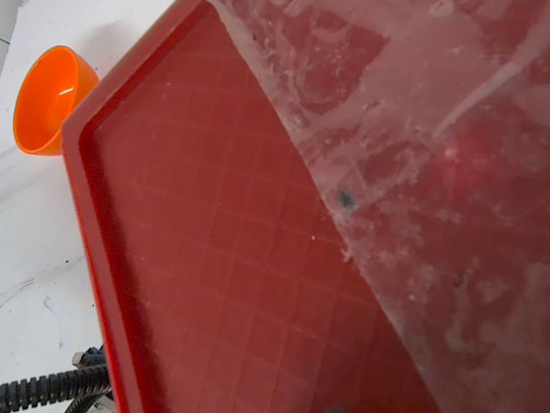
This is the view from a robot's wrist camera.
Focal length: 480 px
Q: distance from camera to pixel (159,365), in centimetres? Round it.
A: around 13 centimetres
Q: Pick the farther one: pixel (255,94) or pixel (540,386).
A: pixel (255,94)
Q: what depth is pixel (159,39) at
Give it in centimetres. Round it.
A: around 16 centimetres
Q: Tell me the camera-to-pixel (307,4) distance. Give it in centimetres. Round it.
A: around 13 centimetres
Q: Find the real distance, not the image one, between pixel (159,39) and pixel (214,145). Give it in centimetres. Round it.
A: around 5 centimetres
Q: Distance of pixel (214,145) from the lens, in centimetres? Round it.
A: around 14 centimetres
